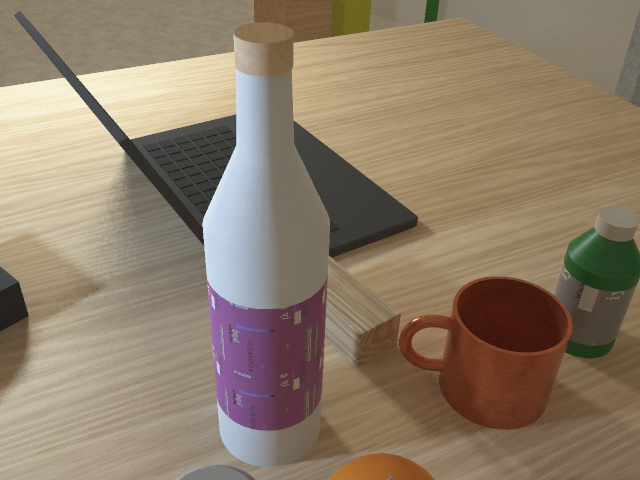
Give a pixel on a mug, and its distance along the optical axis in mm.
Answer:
(490,370), 496 mm

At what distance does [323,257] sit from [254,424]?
136 millimetres

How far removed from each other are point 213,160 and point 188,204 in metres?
0.10

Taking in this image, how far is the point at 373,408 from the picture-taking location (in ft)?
1.77

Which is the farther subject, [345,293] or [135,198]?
[135,198]

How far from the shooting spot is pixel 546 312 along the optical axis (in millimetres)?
541

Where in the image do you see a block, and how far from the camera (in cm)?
[358,317], 56.7 cm

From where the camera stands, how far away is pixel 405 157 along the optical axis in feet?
2.83

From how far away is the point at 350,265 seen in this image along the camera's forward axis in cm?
68.4

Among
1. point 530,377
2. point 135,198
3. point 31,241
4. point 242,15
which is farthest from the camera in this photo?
point 242,15

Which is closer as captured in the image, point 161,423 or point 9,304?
point 161,423

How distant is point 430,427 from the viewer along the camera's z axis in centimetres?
52.6

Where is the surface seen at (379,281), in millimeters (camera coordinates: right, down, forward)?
(57, 40, 665)

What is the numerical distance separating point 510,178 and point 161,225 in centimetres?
41.2

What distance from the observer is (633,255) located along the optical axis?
54.3 cm

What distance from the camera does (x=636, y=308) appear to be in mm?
645

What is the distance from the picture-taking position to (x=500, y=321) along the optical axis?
0.57 meters

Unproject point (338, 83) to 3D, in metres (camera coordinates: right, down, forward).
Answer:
(0.028, -0.235, 1.040)

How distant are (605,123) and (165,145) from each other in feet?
1.96
